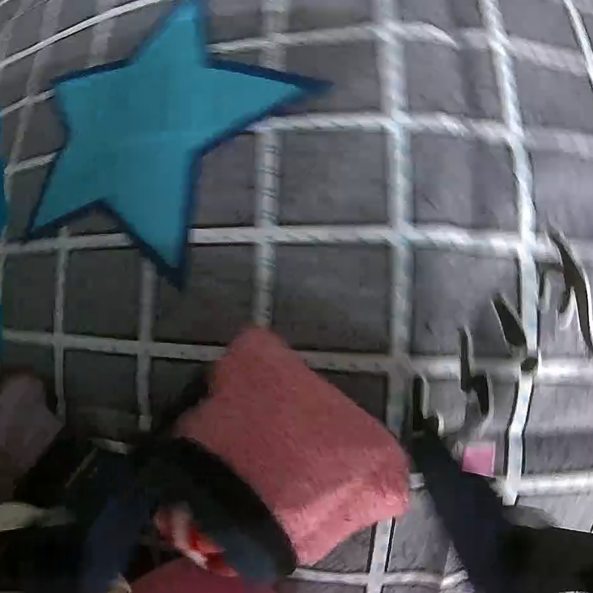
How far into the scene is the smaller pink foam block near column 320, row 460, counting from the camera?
Maybe 96 mm.
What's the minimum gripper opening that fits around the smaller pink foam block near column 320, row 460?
roughly 33 mm
